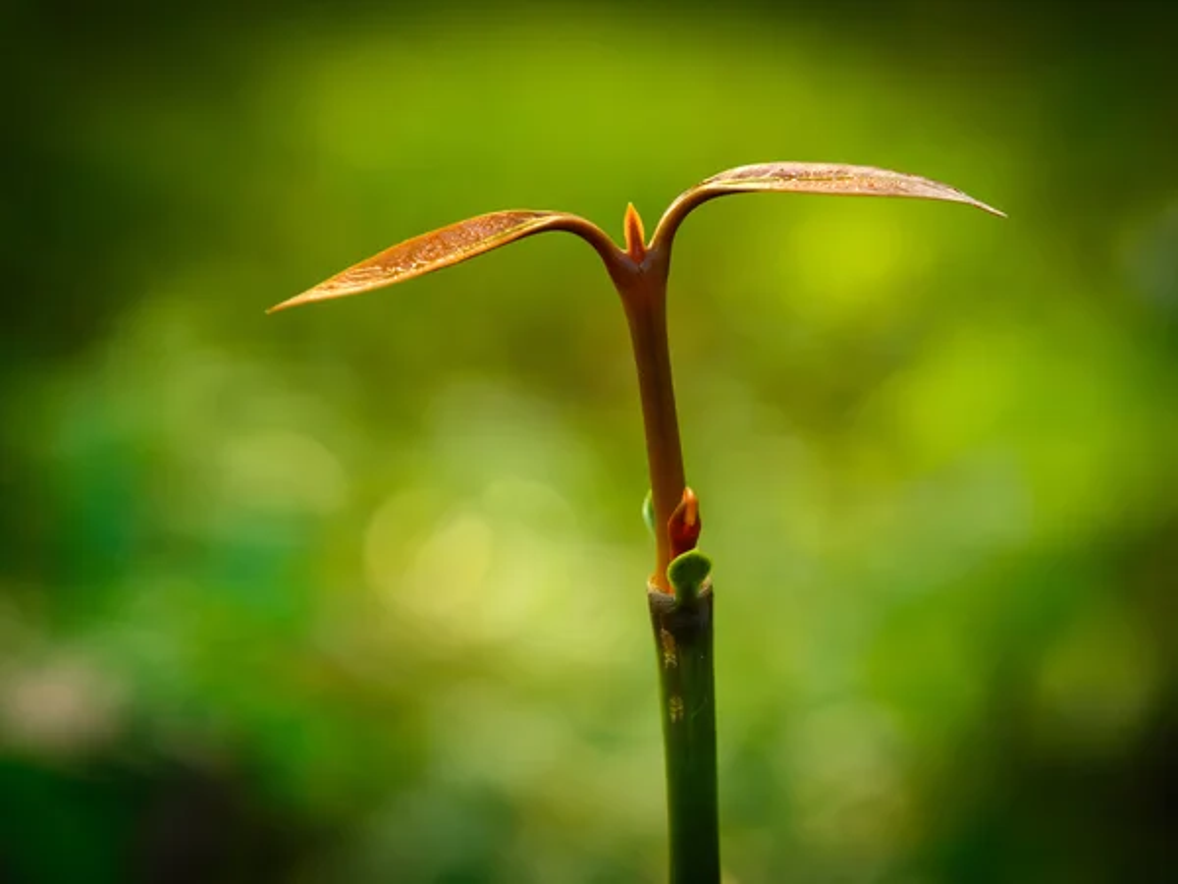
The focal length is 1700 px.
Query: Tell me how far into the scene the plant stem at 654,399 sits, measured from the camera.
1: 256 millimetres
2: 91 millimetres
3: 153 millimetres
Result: 3: 153 millimetres
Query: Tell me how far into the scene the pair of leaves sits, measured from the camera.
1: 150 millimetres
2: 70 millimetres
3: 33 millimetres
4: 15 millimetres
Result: 1: 150 millimetres
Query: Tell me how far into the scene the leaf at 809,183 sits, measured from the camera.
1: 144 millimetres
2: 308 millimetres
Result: 1: 144 millimetres
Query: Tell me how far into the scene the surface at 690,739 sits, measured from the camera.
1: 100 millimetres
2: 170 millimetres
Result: 2: 170 millimetres
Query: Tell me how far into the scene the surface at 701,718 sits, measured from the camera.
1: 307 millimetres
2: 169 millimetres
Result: 2: 169 millimetres
